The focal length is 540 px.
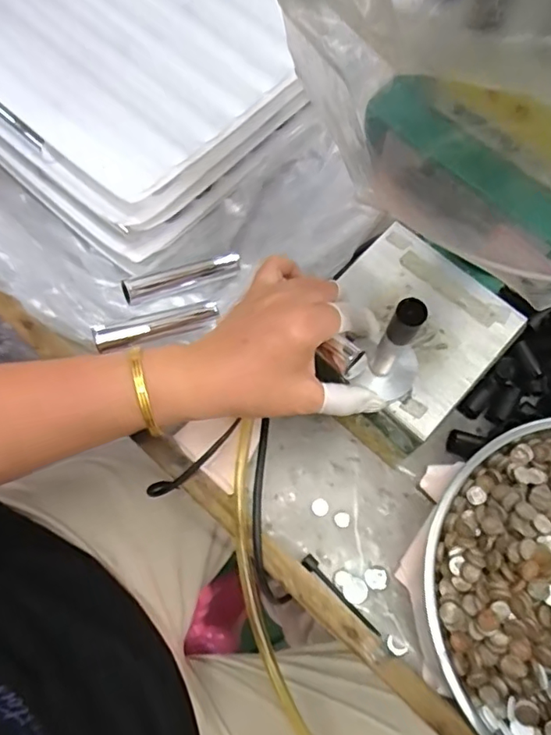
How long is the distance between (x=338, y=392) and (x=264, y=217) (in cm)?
16.1

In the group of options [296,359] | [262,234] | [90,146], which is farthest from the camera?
[262,234]

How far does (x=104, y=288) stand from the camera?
1.336 feet

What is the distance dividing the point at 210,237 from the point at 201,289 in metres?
0.04

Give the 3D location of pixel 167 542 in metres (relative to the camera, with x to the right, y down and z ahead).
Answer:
(-0.095, 0.155, 0.481)

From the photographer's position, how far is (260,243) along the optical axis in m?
0.43

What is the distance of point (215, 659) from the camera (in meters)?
0.49

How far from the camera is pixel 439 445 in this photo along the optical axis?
1.342 feet

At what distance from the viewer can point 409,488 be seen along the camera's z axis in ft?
1.32

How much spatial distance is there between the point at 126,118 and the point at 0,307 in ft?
0.57

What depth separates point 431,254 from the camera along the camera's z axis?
41.5cm

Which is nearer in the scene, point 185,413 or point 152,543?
point 185,413

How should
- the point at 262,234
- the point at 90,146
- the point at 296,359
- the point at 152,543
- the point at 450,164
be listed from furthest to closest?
the point at 152,543 → the point at 262,234 → the point at 90,146 → the point at 296,359 → the point at 450,164

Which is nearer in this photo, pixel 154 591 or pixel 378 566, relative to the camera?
pixel 378 566

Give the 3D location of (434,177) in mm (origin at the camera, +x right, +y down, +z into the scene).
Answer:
(55, -66, 189)

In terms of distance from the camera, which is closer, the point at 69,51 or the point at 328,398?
the point at 328,398

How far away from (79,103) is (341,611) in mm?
390

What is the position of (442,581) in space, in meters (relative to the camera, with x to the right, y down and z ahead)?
(0.111, 0.142, 0.362)

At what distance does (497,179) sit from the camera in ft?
0.58

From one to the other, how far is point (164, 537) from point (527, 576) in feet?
0.96

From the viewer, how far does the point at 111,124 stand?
384 millimetres

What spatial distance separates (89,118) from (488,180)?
0.31 meters

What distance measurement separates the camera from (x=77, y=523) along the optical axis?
453mm
